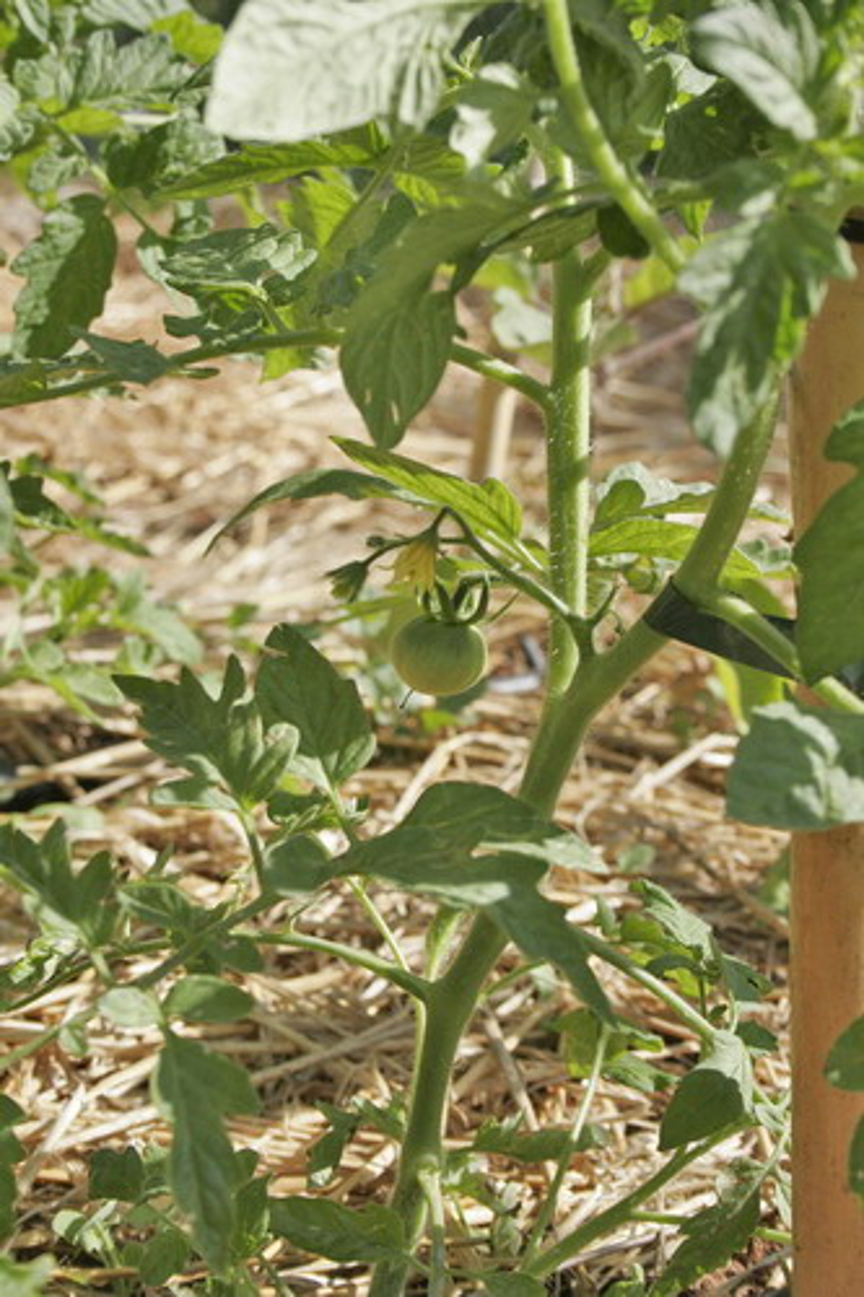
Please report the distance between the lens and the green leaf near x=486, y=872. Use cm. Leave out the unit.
75.5

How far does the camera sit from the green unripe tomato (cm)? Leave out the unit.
87.4

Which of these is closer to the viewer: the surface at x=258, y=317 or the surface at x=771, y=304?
surface at x=771, y=304

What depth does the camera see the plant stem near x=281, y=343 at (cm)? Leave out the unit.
83.0

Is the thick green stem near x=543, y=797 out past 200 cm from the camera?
No.

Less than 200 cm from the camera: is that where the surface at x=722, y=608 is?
Yes.

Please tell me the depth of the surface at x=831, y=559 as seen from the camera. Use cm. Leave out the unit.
74.4

